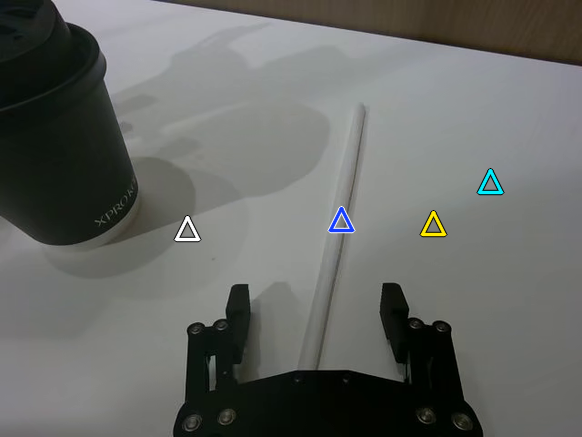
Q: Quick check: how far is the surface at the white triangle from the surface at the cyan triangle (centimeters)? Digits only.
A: 19.6
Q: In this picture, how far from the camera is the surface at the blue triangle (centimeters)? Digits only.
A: 21.6
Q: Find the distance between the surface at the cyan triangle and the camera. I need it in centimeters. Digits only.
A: 23.3
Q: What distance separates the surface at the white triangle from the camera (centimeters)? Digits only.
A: 21.4
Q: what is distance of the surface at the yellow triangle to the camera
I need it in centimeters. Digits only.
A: 21.3
